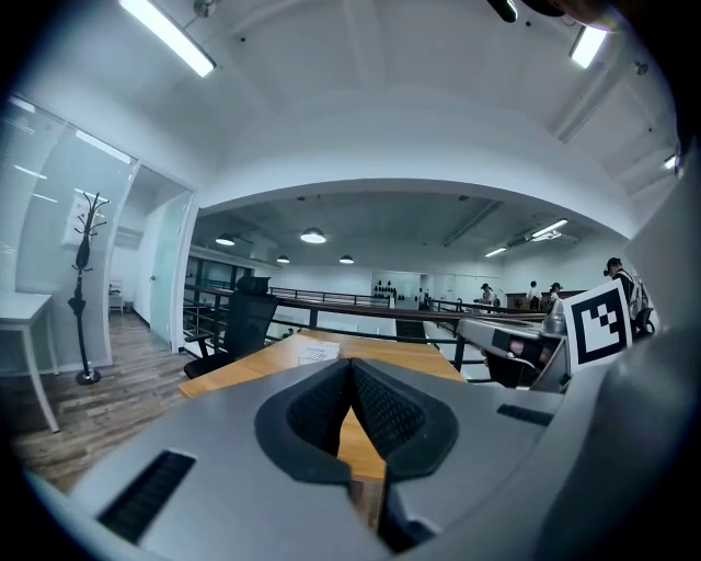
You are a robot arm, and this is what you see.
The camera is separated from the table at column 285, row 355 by 31.2 inches.
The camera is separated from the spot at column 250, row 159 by 77.1 inches.
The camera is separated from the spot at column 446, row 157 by 55.3 inches.
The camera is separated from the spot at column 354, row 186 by 66.0 inches.
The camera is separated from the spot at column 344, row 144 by 65.0 inches.
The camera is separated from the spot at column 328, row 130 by 68.2 inches.
